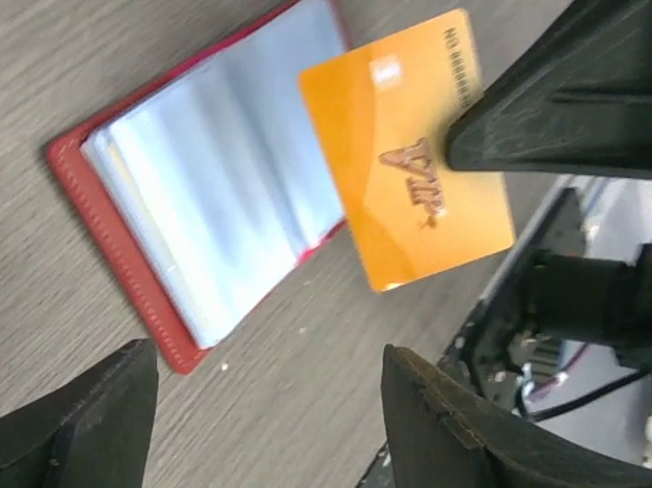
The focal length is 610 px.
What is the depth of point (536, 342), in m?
0.464
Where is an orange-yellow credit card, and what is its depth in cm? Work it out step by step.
Pixel: (387, 94)
Edges: (379, 41), (459, 264)
Span in pixels = √((459 - 379)² + (264 - 41)²) = 237 px
Real span ≈ 7.9 cm
Depth = focal length · real span / span in pixels = 610 · 7.9 / 237 = 20.3 cm
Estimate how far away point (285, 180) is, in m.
0.267
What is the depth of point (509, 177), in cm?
43.1
